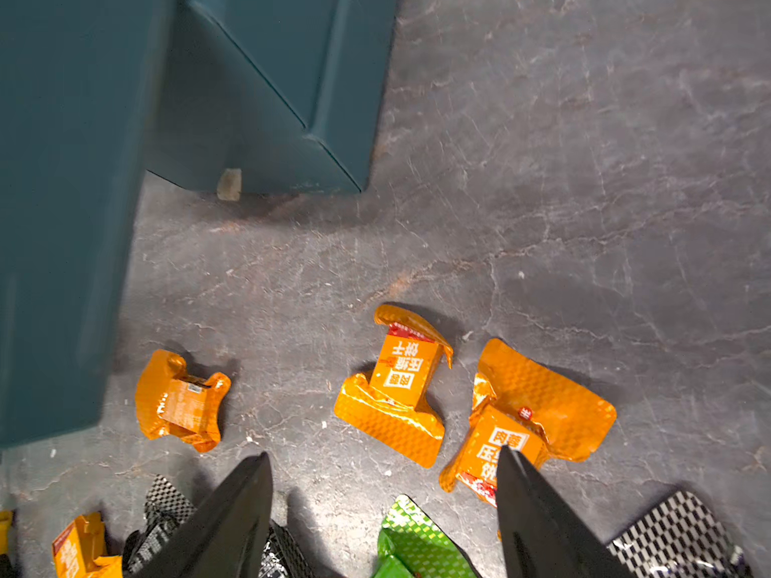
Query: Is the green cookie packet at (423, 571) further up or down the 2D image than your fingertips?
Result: down
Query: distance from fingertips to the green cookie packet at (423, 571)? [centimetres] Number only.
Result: 13.3
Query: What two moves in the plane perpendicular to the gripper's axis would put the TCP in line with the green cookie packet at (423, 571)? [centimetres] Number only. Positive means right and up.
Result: 2.4, -12.5
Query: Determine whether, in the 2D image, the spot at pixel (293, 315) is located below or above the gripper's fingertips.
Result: above
